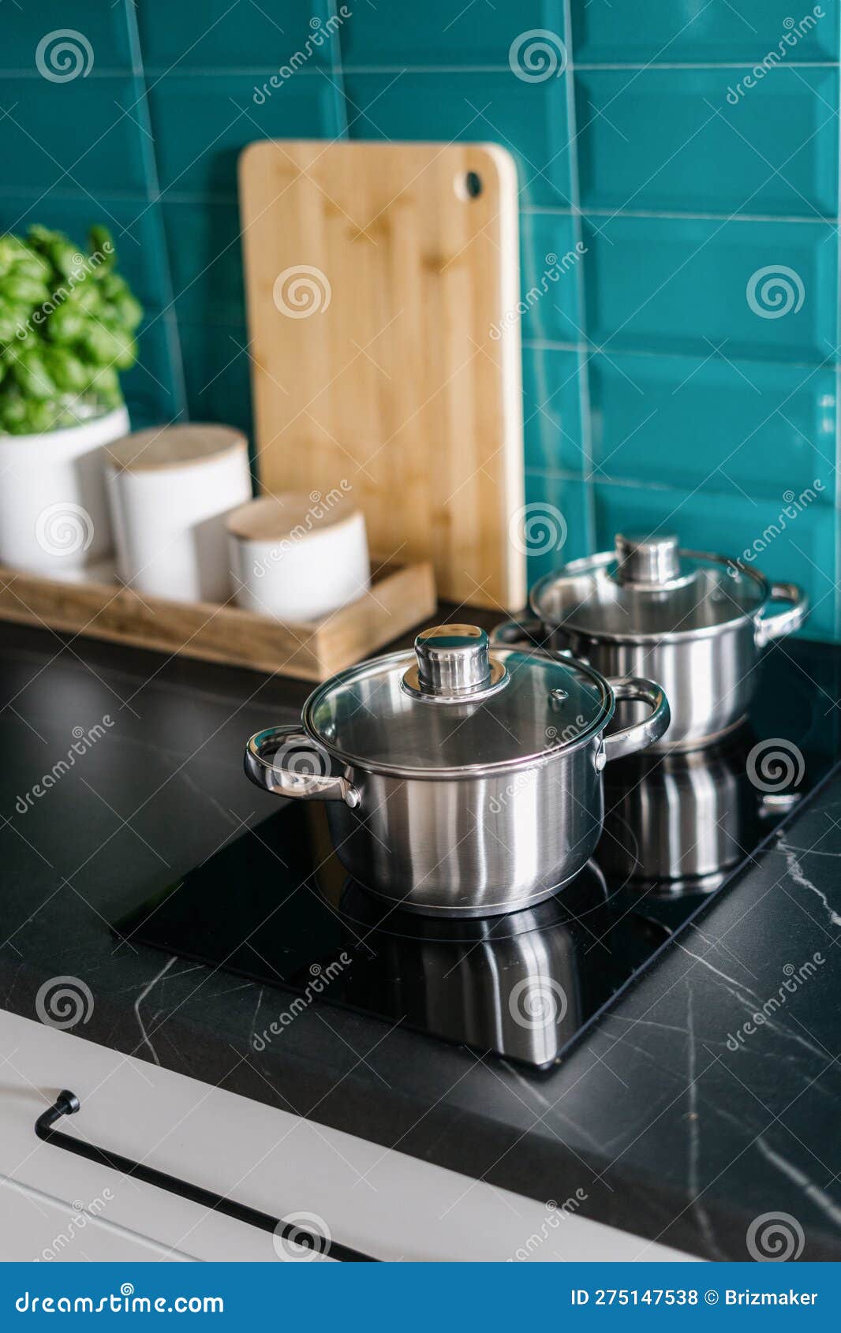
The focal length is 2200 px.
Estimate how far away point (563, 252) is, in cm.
156.3
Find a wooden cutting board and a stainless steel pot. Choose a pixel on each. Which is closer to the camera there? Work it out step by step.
Wooden cutting board: at (392, 344), depth ≈ 164.1 cm
Stainless steel pot: at (457, 769), depth ≈ 119.0 cm
Compare the depths: 119.0 < 164.1
Answer: stainless steel pot
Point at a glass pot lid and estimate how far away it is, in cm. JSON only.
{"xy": [456, 705], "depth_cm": 125.4}
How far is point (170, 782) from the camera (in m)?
1.46
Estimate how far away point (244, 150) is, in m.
1.68
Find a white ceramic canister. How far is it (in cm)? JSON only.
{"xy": [176, 508], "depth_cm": 163.9}
